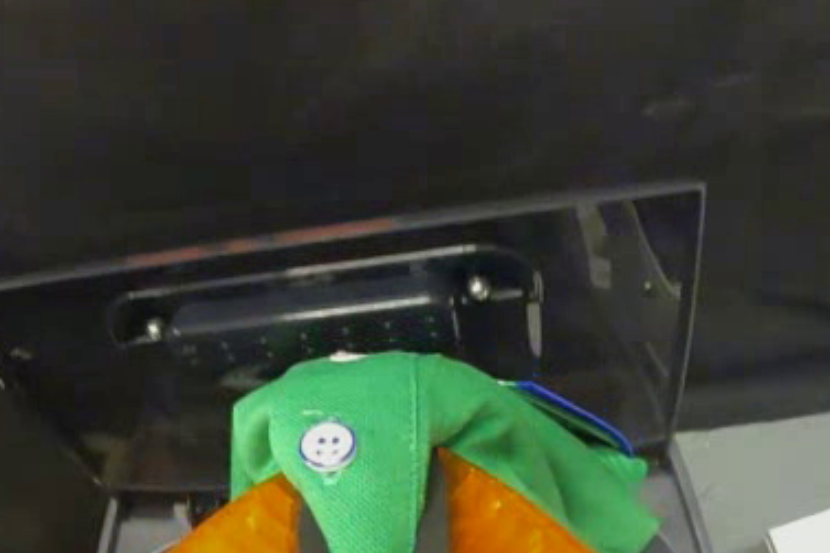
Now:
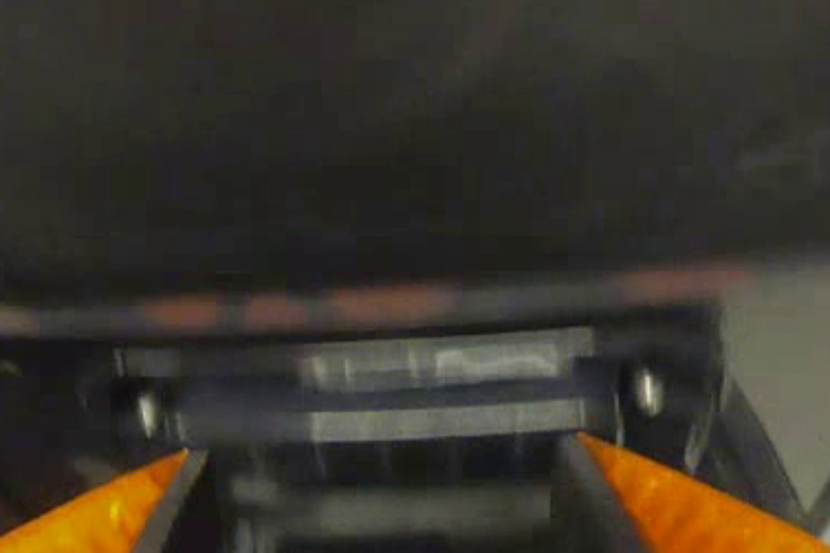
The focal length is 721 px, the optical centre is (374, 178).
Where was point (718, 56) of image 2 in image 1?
[613, 22]
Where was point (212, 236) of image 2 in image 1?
[192, 214]
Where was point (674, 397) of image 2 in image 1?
[502, 292]
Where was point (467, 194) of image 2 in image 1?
[408, 159]
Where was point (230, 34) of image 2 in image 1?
[188, 38]
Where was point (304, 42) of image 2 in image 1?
[252, 41]
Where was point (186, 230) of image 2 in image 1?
[169, 210]
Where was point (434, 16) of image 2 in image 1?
[360, 9]
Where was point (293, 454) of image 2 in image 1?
[253, 338]
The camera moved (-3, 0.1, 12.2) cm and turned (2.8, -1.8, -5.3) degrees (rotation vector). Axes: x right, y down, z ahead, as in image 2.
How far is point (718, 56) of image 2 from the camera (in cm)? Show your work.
In image 1: (613, 22)
Lens distortion: too large to triangulate
Depth ~ 65.7 cm
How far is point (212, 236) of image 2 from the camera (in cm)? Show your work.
In image 1: (192, 214)
Lens distortion: too large to triangulate
Depth ~ 87.4 cm
